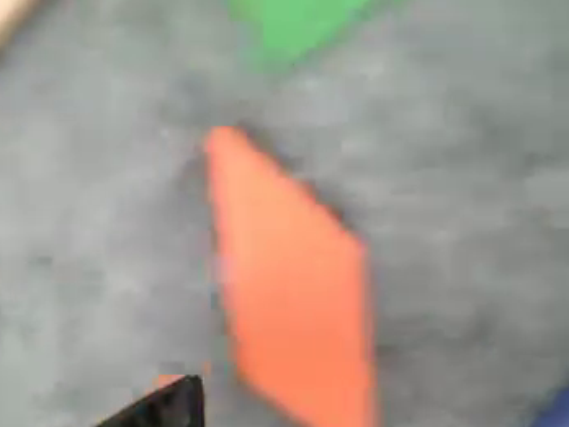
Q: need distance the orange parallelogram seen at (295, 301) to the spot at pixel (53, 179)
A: 5.3 cm
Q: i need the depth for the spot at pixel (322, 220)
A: 14.5 cm
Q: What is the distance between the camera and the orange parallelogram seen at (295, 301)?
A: 14.6 cm
